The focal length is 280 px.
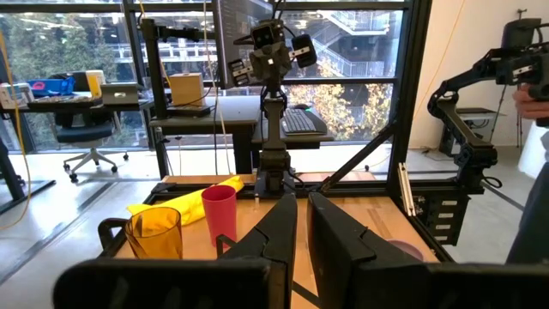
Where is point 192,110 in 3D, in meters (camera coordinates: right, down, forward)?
(-0.392, -0.220, 1.293)

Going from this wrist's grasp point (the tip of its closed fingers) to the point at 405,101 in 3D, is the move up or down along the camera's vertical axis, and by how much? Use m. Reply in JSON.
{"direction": "up", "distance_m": 0.171}

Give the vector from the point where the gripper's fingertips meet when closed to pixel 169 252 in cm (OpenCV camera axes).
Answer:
(-19.5, 14.5, 36.7)

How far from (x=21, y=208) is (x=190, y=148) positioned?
165.7 centimetres

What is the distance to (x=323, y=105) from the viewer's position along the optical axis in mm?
3487

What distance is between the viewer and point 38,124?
3488 millimetres

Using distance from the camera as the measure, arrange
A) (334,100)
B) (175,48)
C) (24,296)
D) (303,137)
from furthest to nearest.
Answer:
(334,100)
(175,48)
(24,296)
(303,137)

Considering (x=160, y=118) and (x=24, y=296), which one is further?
(x=24, y=296)

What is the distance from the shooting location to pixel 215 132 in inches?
45.97

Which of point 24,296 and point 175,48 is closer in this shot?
point 24,296

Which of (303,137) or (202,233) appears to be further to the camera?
(303,137)

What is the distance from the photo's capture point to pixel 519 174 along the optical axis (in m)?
2.96

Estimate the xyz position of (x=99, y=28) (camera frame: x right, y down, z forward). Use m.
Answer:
(-1.983, -1.436, 3.065)

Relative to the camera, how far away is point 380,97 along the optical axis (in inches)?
136.52

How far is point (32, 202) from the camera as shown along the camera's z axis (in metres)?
2.66

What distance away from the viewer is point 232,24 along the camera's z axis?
1.00 metres

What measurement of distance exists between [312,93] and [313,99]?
0.247 ft

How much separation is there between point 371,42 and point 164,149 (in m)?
2.61

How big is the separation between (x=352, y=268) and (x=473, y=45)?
410.3cm

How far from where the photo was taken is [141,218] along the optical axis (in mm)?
517

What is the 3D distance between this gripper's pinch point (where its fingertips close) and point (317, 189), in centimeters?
76.0

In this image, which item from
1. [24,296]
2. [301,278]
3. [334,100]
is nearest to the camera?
[301,278]

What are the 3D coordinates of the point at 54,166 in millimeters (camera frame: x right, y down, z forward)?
(-2798, 108, 3457)

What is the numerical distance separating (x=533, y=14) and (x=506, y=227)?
261.2cm

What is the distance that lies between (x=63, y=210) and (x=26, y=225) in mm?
269

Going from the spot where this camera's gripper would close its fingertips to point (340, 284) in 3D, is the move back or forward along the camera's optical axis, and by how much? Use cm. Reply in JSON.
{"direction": "back", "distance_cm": 4.4}

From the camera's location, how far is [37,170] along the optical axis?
3347 mm
